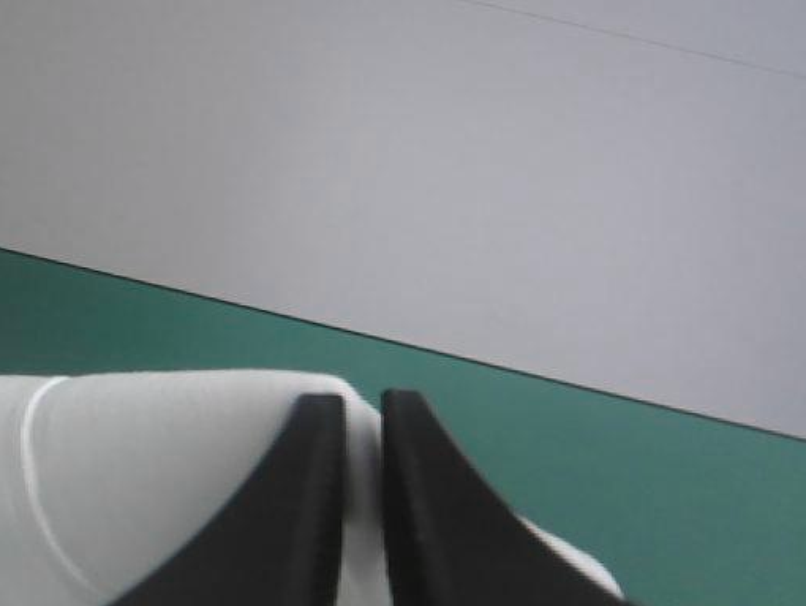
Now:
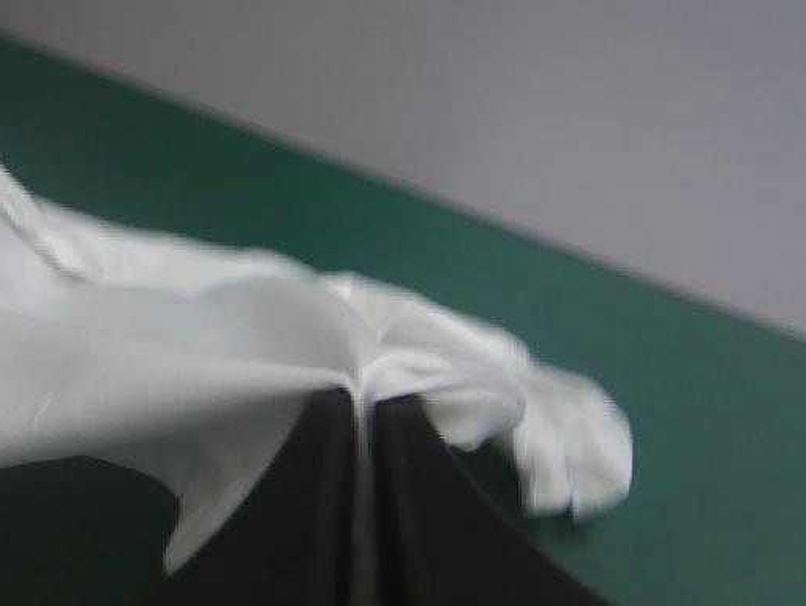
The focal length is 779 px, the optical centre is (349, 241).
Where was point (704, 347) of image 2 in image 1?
[596, 499]
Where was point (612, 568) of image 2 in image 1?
out of view
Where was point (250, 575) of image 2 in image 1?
on the gripper
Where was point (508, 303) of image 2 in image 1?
hidden
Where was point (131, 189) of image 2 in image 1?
out of view
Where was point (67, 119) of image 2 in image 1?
out of view
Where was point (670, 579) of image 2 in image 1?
out of view
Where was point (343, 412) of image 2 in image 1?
on the gripper
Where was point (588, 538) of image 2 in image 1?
out of view
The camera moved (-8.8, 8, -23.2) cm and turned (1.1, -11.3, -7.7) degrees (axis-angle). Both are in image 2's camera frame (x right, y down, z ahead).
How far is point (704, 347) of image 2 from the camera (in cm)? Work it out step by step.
Match in image 1: (596, 499)
Lens distortion: small
Corrected for the turn = (596, 499) rotated by (-1.1, 11.3, 7.7) degrees = (738, 583)
Shift in y = 583 − 347 = 236 px
Pixels from centre = 583 − 241 = 342 px
Depth = (focal length × move down − pixels from centre × move ahead) / shift = (779 × 8 − 342 × (-23.2)) / 236 = (6232 − (-7934.4)) / 236 = 14166.4 / 236 = 60.0 cm
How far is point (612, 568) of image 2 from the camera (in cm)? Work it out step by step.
Match in image 1: out of view, so can't triangulate
Estimated depth ≈ 49.9 cm
